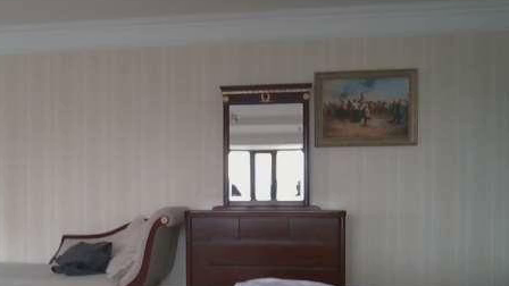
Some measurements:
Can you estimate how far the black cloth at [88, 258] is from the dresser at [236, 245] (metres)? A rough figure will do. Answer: About 1.1 meters.
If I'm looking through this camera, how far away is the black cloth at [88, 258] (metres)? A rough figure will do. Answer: That's 3.3 meters.
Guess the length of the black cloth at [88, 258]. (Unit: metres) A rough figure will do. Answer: close to 0.4 meters
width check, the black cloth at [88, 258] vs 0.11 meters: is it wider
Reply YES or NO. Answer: YES
